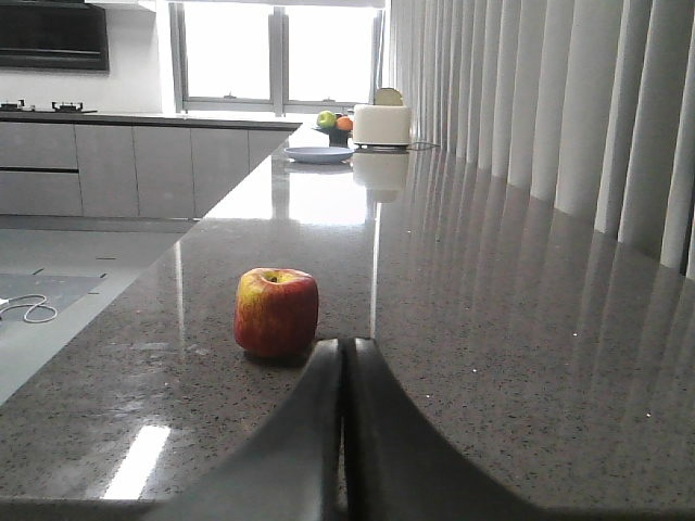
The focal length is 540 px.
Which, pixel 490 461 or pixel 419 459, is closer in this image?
pixel 419 459

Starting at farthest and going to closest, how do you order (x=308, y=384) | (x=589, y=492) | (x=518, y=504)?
(x=589, y=492)
(x=308, y=384)
(x=518, y=504)

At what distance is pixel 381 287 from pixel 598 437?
11.67 inches

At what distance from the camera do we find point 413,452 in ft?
0.255

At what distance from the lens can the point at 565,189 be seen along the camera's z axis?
1.083 metres

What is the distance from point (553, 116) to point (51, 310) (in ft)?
8.334

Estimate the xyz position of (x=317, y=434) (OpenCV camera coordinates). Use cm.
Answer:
(-0.4, 2.9, 8.1)

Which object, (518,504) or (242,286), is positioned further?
(242,286)

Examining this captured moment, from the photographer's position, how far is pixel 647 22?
817 millimetres

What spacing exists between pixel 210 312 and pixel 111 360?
117 mm

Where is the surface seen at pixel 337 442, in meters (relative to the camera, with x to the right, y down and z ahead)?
(-0.001, 0.032, 0.084)

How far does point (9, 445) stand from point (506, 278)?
514mm

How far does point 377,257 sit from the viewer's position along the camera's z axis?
717 millimetres

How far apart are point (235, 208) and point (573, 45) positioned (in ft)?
2.370

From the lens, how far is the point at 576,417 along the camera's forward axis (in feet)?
1.203

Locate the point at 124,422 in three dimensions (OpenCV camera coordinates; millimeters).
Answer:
(-140, 115, 340)

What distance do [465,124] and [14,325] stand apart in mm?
2221

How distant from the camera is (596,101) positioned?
983mm

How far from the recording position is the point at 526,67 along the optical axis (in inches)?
51.23

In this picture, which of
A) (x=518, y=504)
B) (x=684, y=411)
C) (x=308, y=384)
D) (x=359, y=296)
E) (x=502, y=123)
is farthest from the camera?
(x=502, y=123)

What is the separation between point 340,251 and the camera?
2.433 feet

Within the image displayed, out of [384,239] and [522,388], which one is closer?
[522,388]

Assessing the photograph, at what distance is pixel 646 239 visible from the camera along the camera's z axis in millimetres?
815
